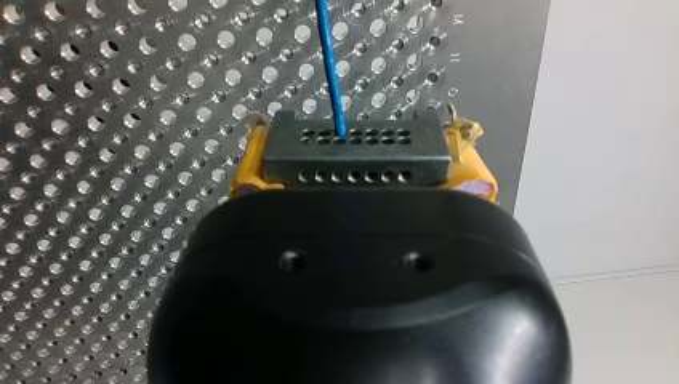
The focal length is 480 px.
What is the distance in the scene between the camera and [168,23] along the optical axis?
0.25 m

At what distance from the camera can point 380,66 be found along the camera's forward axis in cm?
27.0

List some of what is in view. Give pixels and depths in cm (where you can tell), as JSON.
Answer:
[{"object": "perforated table", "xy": [96, 160], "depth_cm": 28.6}, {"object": "dark connector", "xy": [357, 148], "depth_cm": 12.3}, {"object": "blue cable", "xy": [330, 64]}]

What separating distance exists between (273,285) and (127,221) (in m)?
0.27

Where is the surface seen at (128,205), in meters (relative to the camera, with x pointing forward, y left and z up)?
(0.306, 0.133, -0.005)

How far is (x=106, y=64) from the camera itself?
0.840 feet

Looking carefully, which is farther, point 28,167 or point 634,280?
point 634,280

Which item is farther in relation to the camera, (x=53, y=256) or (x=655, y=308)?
(x=655, y=308)

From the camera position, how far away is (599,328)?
1.19 m

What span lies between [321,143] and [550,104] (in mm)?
1011

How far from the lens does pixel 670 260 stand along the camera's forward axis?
4.277 ft

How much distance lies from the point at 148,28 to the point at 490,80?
190 mm

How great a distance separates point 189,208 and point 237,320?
0.25 m

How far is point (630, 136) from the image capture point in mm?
1068

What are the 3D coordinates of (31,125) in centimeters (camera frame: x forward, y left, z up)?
(27.1, 17.3, 4.0)

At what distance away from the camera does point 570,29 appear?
0.93 m

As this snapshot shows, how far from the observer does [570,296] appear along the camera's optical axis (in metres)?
1.28

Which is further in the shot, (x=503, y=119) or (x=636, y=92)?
(x=636, y=92)
